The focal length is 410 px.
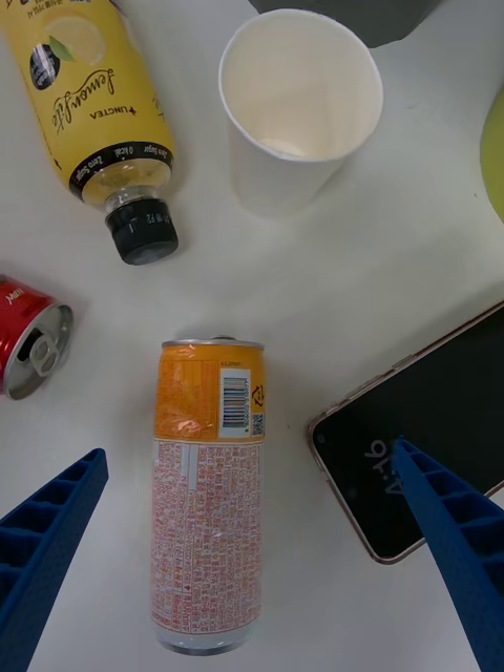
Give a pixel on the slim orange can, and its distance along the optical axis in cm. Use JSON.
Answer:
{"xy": [207, 492], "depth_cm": 17.6}

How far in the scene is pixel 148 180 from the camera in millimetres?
200

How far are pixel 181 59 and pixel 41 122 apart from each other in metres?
0.114

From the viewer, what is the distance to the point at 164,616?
172mm

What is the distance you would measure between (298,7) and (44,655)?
1.296ft

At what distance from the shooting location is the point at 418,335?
25.2 centimetres

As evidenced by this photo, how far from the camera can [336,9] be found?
0.251 m

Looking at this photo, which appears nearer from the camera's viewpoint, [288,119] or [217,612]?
[217,612]

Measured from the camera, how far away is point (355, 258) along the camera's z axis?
0.254m

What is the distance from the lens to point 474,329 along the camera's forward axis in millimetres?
214

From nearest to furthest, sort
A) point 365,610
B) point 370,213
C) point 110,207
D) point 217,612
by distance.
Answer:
point 217,612, point 110,207, point 365,610, point 370,213

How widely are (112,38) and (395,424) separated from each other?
0.753 ft

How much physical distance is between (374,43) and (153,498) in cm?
31.5

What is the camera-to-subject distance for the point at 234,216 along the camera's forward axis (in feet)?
0.818

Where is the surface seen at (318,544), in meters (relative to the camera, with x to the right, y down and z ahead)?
(0.038, 0.116, 0.228)

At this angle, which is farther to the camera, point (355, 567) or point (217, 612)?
point (355, 567)

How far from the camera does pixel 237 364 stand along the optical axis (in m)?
0.186

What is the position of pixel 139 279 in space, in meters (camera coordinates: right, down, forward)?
(-0.064, -0.033, 0.237)
